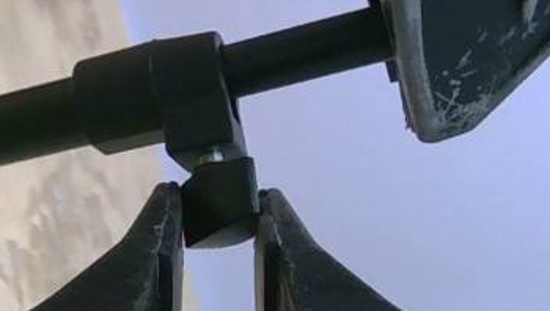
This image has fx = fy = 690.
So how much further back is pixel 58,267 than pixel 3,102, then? Approximately 208 mm.
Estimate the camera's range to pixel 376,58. Approximately 140 mm.
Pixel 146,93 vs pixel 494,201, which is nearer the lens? Pixel 146,93.
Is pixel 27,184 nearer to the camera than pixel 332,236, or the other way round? Pixel 27,184.
